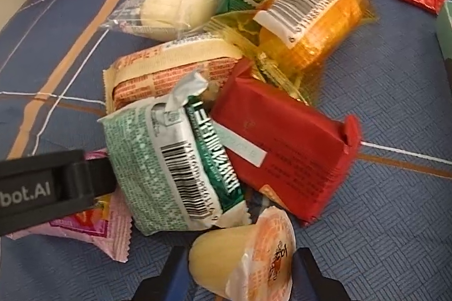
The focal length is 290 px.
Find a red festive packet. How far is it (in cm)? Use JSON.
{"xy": [291, 152], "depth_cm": 11.5}
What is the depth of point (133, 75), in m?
0.141
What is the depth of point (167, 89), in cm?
14.5
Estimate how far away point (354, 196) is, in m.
0.132
